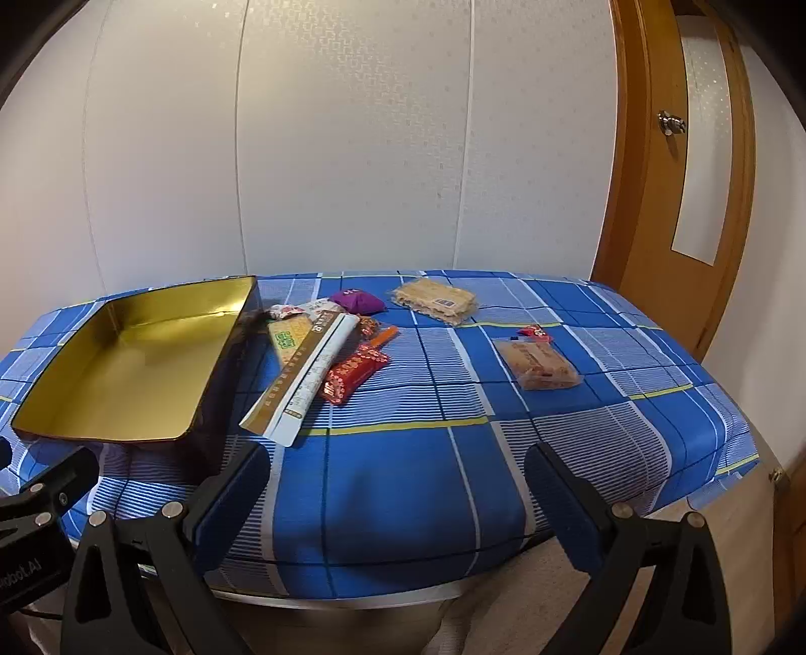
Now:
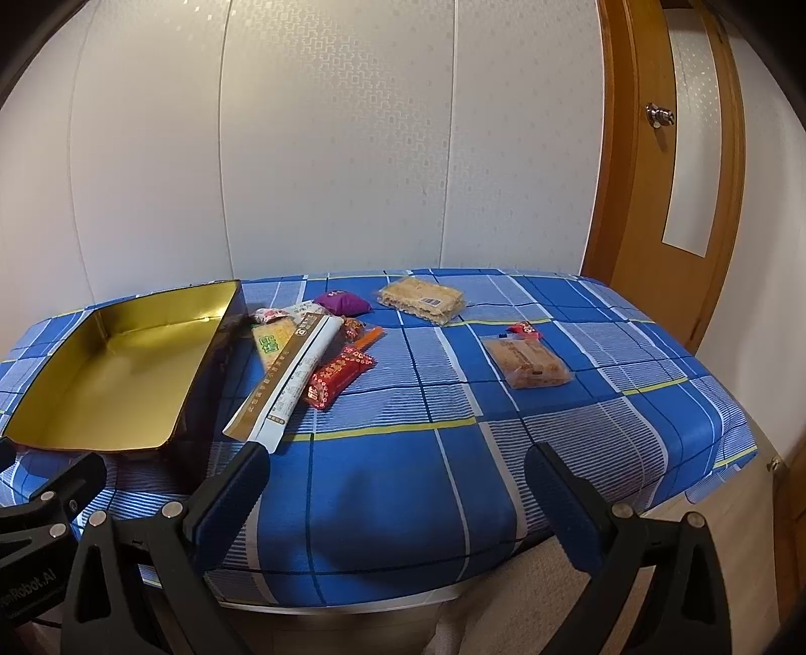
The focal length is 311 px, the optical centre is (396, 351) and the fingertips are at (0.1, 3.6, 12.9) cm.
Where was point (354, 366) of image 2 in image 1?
[369, 363]
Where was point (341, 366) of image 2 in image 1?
[357, 363]
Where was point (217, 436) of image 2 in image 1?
[233, 429]
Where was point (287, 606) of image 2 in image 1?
[298, 599]
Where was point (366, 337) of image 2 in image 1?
[382, 336]
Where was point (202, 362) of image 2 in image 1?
[220, 356]
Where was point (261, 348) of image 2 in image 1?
[277, 344]
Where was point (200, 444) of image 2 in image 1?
[215, 436]
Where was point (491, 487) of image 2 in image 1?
[502, 485]
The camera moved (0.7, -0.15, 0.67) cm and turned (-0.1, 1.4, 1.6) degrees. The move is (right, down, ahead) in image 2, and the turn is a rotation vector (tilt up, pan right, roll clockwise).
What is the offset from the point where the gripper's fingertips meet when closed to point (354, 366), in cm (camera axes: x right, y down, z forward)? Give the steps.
Match in image 1: (369, 363)
Lens distortion: small
With the camera's turn undone = (369, 363) rotated by (0.1, -1.4, -1.6) degrees = (362, 363)
Shift in x = 362 − 354 = 8 px, too small to triangulate
Depth by eye ≈ 28.7 cm
Right of the camera = (x − centre x) × depth / focal length = (354 − 396) × 28.7 / 311 = -3.9 cm
Down from the camera = (y − centre y) × depth / focal length = (366 − 351) × 28.7 / 311 = 1.4 cm
From the fingertips = (right, down, depth) − fingertips = (-3.9, 1.4, 28.7) − (0.1, 3.6, 12.9) = (-4.0, -2.2, 15.8) cm
Is that point where the fingertips would close? no
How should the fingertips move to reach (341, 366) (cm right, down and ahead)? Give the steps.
Match in image 1: (357, 363)
Lens distortion: small
With the camera's turn undone = (357, 363) rotated by (0.1, -1.4, -1.6) degrees = (350, 364)
Shift in x = 350 − 341 = 9 px, too small to triangulate
Depth by eye ≈ 28.0 cm
Right of the camera = (x − centre x) × depth / focal length = (341 − 396) × 28.0 / 311 = -5.0 cm
Down from the camera = (y − centre y) × depth / focal length = (366 − 351) × 28.0 / 311 = 1.4 cm
From the fingertips = (right, down, depth) − fingertips = (-5.0, 1.4, 28.0) − (0.1, 3.6, 12.9) = (-5.1, -2.2, 15.1) cm
Is that point where the fingertips would close? no
